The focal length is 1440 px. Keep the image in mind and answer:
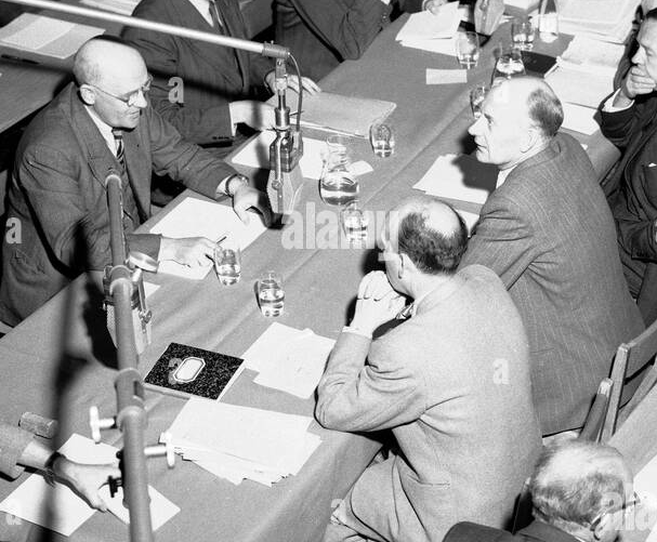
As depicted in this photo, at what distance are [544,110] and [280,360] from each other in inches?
47.3

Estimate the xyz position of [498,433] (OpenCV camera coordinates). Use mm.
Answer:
(474, 453, 4001)

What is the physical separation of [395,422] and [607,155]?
203cm

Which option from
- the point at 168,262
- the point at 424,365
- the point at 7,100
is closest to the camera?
the point at 424,365

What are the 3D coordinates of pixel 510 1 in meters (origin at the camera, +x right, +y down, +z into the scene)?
(0.85, -1.26, 6.74)

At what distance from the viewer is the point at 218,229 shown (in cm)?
506

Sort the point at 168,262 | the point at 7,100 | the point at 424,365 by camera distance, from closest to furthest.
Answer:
the point at 424,365, the point at 168,262, the point at 7,100

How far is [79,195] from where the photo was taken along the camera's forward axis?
498cm

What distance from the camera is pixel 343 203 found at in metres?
5.21

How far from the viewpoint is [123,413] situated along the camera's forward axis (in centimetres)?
225

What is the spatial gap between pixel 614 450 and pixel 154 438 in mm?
1371

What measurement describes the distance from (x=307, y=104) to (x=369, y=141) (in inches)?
14.6

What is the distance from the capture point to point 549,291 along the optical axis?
15.2ft

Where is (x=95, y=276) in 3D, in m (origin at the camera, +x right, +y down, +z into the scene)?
(-0.77, 0.02, 4.77)

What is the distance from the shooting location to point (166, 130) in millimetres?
5443

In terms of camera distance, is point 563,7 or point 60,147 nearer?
point 60,147

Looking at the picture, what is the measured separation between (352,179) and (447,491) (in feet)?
5.08

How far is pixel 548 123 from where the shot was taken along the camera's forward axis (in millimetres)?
4686

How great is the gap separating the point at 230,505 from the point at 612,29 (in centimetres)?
340

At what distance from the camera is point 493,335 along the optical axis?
400 centimetres

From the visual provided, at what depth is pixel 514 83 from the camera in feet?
15.7

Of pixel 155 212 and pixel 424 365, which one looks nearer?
pixel 424 365

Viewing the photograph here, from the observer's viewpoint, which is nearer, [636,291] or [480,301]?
[480,301]
